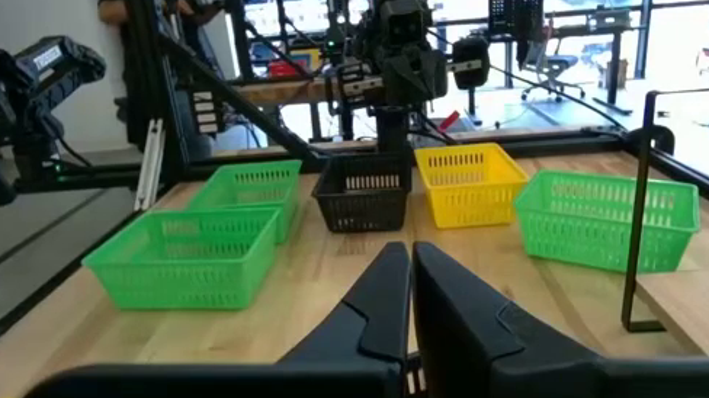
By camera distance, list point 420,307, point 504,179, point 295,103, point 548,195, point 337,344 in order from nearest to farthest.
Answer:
point 337,344
point 420,307
point 548,195
point 504,179
point 295,103

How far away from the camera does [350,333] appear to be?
0.066m

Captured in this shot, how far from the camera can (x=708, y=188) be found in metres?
0.558

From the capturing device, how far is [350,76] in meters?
0.580

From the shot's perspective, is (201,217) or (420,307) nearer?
(420,307)

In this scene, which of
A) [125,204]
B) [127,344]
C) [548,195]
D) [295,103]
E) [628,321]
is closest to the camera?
[628,321]

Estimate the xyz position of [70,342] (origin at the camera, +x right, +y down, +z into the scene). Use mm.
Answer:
(-246, 124, 423)

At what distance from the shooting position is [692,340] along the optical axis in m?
0.275

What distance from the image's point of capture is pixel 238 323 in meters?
0.422

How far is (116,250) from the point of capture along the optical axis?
1.567ft

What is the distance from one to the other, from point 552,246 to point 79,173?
828 millimetres

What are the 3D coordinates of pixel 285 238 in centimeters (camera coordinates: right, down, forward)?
(-8.1, 4.8, 57.3)

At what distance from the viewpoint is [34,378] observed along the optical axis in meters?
0.382

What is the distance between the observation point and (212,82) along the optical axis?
2.658 feet

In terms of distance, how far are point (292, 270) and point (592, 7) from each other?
393.9 cm

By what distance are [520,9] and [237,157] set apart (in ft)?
10.331

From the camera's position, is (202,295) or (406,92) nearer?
(202,295)

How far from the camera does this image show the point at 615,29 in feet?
11.663

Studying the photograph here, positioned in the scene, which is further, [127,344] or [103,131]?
[103,131]

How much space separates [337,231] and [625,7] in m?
3.926

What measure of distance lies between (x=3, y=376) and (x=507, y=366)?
46.0 cm

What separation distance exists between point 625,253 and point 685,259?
8.2cm

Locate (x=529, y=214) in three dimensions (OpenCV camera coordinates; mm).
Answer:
(170, 15, 450)
